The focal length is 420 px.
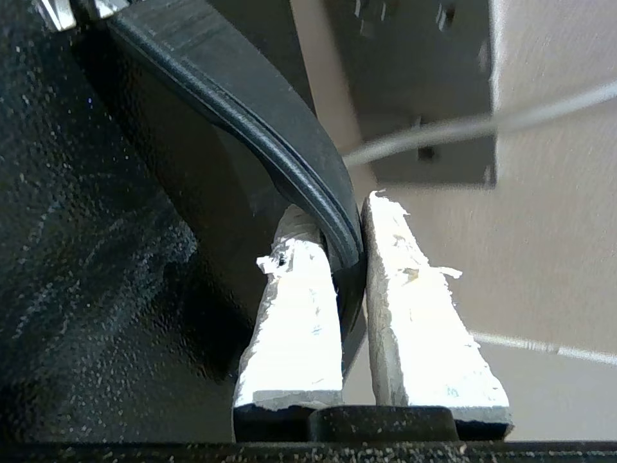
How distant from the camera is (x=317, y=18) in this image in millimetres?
253

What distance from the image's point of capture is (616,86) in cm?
22.3

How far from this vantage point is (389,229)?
4.10 inches

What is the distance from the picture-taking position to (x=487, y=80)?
0.244 m

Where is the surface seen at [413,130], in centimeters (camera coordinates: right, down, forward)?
(7.3, -7.1, 28.8)

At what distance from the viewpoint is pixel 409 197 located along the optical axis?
0.335m

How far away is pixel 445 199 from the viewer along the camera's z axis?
1.058 feet

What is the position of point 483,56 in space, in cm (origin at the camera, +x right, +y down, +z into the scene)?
(10.0, -10.0, 23.5)

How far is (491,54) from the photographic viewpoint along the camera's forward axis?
0.232 meters

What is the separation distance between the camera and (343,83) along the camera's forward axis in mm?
278

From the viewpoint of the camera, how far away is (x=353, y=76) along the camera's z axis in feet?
0.891

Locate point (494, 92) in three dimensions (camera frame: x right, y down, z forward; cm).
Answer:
(11.2, -8.4, 24.8)
